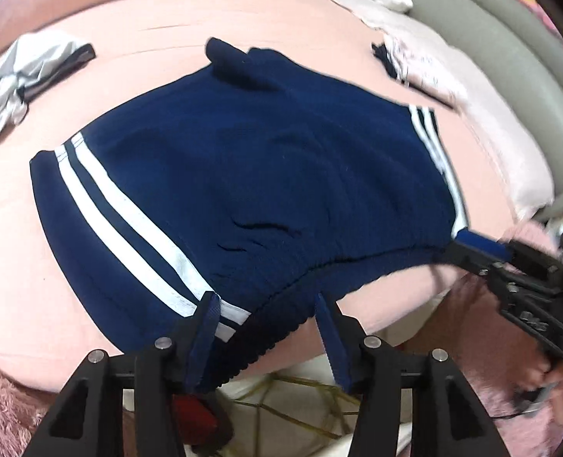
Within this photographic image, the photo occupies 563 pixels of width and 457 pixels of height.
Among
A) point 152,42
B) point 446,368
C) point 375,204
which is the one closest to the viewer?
point 446,368

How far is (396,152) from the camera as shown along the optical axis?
20.0 cm

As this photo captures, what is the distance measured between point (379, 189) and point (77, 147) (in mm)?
260

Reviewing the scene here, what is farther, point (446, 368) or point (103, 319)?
point (103, 319)

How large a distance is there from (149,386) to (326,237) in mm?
130

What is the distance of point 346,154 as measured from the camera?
185mm

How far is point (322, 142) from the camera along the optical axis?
0.606 ft

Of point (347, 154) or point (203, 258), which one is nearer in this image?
point (203, 258)

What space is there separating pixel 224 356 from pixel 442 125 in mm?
480

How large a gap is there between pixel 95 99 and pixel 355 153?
0.961ft

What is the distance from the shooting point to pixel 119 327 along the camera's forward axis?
0.11 metres

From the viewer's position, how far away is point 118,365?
57 millimetres

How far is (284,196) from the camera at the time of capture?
0.16 meters

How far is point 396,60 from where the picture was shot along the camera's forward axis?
0.34m

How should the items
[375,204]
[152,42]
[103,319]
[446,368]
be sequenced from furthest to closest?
[152,42] → [375,204] → [103,319] → [446,368]

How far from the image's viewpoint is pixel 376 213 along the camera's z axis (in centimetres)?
17.2

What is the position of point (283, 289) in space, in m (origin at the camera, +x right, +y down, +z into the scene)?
(0.001, 0.035, 0.137)

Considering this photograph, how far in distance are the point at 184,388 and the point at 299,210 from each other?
12.4 centimetres

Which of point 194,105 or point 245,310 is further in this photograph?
point 194,105

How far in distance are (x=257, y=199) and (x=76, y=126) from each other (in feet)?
0.74

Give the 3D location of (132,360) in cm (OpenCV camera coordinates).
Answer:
(-5.0, 4.5, 6.1)

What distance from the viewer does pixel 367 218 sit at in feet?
0.55

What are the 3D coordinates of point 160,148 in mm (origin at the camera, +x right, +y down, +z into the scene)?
(-88, -61, 157)
